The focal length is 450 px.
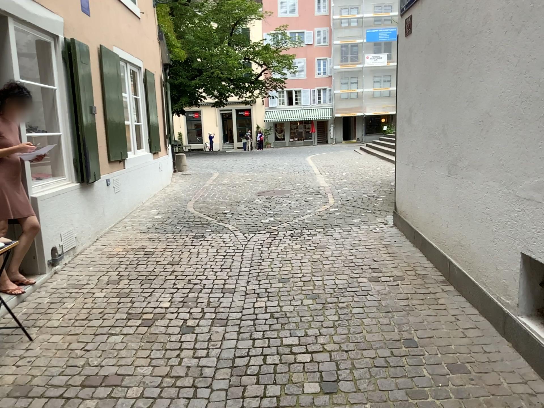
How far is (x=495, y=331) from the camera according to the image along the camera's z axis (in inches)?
110

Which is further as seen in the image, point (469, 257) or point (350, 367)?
point (469, 257)

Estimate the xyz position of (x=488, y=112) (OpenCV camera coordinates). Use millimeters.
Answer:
(1361, -563, 2783)

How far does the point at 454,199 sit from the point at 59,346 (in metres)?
2.91

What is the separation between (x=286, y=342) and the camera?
9.43 ft

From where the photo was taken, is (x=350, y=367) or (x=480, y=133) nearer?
(x=350, y=367)

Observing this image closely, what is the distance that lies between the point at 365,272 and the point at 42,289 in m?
2.77

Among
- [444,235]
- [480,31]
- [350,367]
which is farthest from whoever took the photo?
[444,235]

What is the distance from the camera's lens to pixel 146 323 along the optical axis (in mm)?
3227

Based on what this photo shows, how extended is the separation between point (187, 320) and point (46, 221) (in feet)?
6.54

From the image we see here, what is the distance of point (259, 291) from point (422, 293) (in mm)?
1285

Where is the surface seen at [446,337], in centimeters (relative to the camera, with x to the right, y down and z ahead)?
(109, 82, 277)

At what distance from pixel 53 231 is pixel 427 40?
3.87m

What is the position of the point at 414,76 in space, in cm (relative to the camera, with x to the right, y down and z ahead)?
(142, -123, 436)

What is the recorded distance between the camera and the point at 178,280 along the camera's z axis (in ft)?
13.3

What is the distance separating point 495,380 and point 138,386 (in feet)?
6.21

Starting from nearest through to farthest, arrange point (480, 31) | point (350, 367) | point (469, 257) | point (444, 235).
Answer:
point (350, 367), point (480, 31), point (469, 257), point (444, 235)

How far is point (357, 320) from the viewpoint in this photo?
3.08 metres

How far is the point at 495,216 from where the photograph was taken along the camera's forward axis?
108 inches

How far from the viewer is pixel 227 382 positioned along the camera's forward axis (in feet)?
8.16

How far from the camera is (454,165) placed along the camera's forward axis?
3322 mm

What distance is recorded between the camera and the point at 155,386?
2477 millimetres
